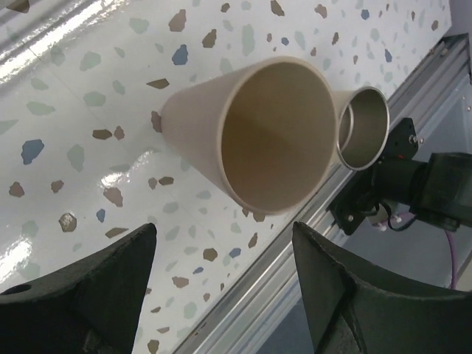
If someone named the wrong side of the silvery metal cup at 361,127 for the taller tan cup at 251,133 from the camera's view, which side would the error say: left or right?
right

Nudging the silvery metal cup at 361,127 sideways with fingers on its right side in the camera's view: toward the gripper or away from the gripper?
toward the gripper

